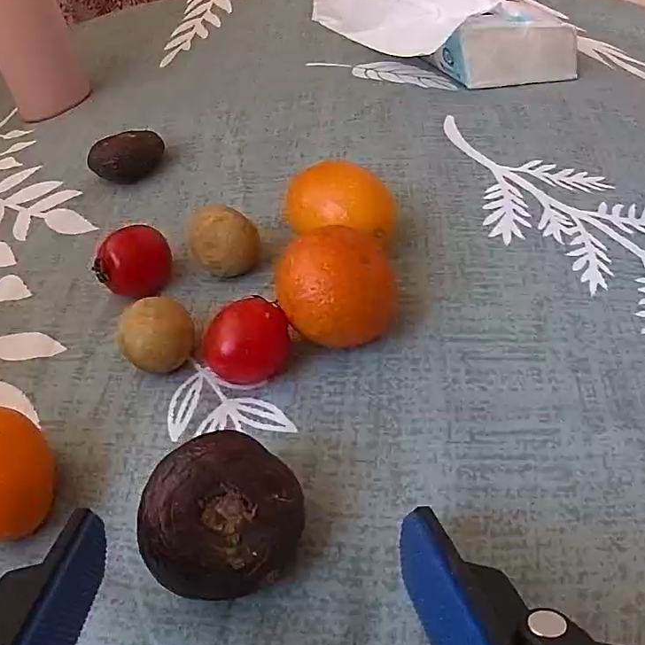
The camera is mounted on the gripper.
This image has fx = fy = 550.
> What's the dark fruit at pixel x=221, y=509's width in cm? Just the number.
4.0
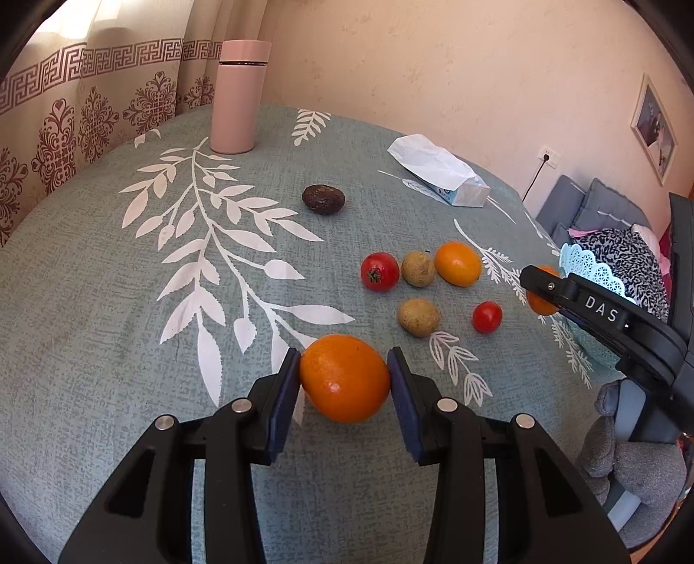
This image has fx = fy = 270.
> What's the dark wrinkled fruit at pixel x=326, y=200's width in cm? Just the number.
3.9
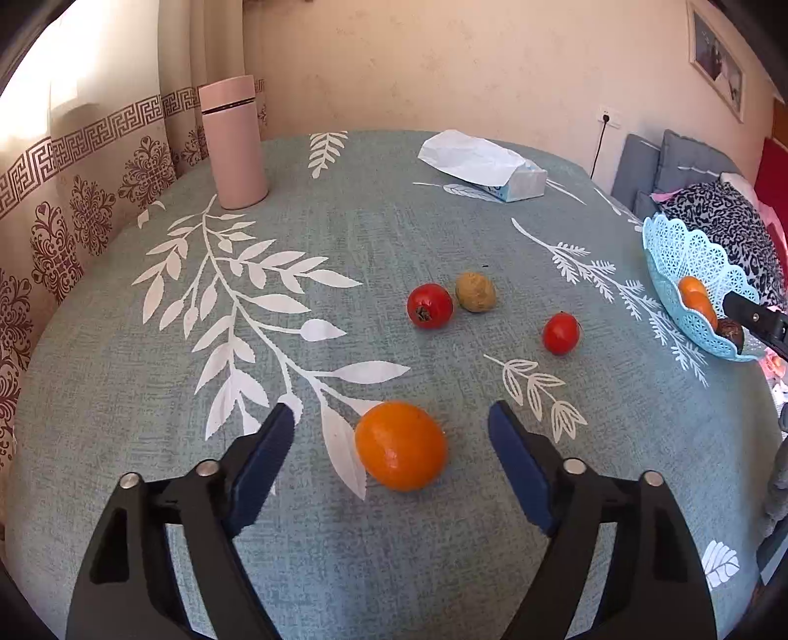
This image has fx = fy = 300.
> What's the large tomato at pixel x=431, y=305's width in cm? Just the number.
2.9
